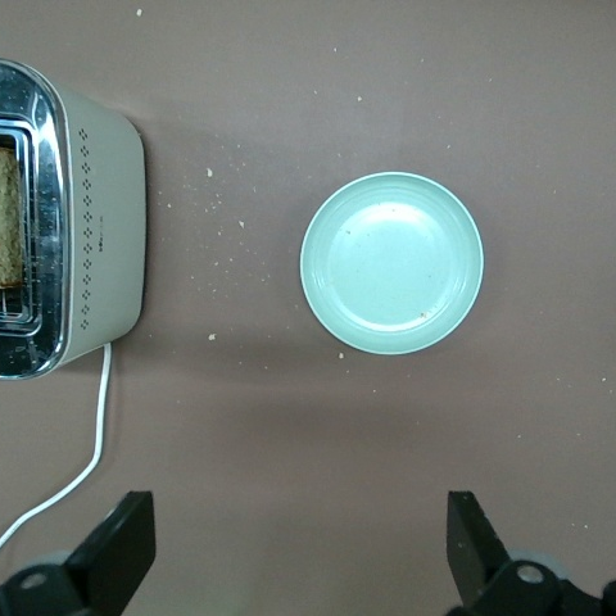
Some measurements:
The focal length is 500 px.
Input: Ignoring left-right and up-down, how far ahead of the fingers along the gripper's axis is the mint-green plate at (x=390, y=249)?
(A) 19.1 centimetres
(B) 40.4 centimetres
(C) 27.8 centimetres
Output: B
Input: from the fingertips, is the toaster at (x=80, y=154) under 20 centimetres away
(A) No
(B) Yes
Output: A
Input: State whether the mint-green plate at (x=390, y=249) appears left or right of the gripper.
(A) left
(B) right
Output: B
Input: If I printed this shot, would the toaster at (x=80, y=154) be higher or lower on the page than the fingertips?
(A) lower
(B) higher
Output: B
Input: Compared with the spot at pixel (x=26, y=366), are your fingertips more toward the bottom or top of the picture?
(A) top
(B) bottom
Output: B
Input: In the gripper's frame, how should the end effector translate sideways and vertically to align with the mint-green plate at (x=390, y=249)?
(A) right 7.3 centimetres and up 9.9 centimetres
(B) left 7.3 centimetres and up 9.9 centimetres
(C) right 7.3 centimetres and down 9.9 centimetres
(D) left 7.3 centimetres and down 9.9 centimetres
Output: A
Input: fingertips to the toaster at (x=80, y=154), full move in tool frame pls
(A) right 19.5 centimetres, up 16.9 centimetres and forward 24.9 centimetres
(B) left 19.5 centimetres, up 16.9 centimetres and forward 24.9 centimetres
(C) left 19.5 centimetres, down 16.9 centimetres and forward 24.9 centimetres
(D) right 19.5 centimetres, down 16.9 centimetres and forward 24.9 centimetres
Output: B
